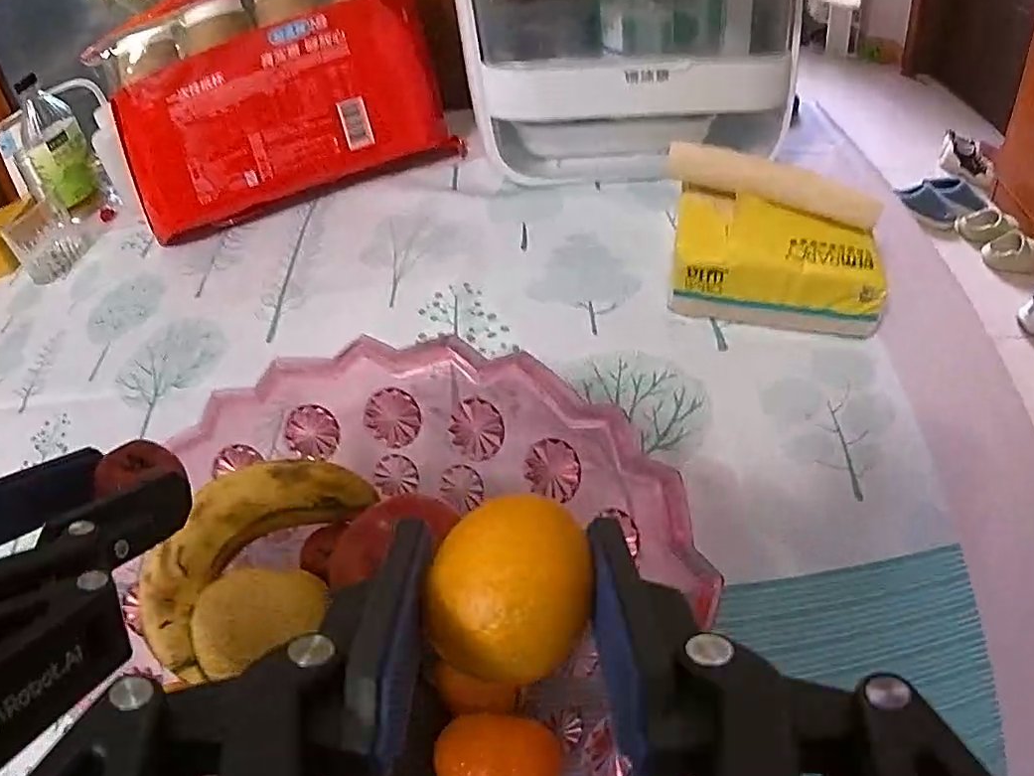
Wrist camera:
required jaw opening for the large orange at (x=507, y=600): 2.9 cm
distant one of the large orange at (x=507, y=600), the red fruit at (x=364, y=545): the red fruit
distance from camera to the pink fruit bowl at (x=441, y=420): 28.9 cm
